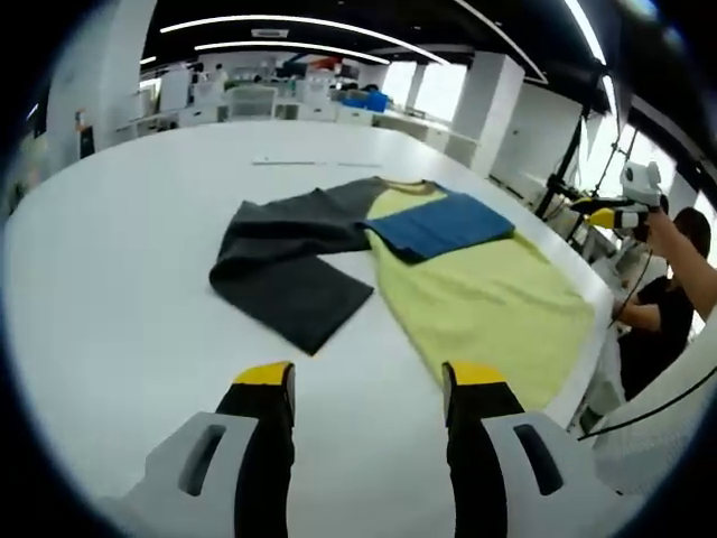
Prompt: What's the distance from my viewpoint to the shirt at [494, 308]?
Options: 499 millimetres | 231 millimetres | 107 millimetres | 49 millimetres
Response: 231 millimetres

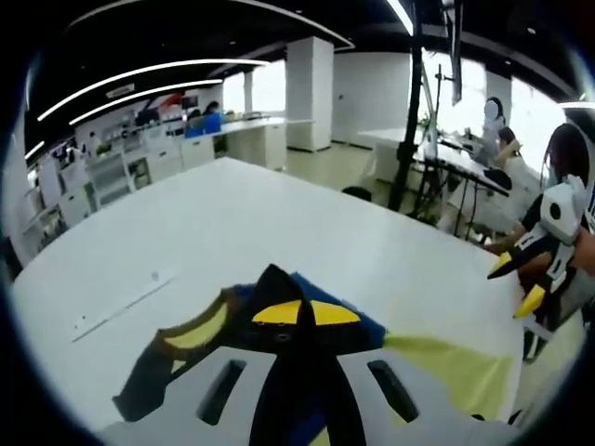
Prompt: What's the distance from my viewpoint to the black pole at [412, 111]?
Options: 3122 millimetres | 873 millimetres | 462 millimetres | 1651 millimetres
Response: 462 millimetres

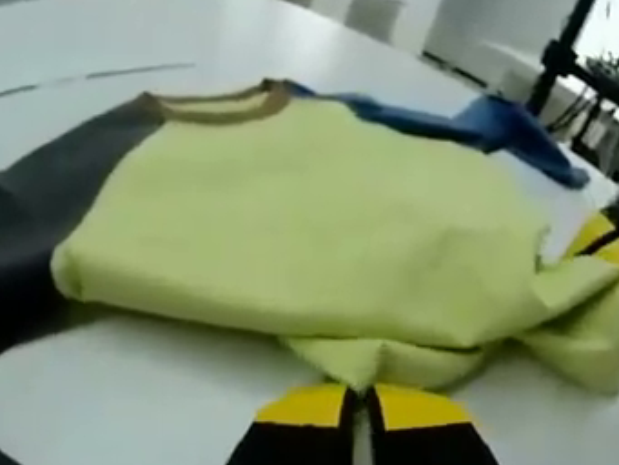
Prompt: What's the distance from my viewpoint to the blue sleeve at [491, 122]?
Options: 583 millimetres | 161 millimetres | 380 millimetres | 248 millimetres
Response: 380 millimetres

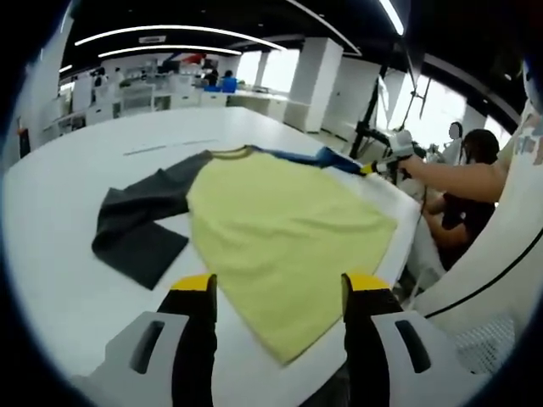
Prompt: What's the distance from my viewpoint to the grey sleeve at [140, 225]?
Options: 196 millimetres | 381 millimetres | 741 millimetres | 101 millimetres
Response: 196 millimetres

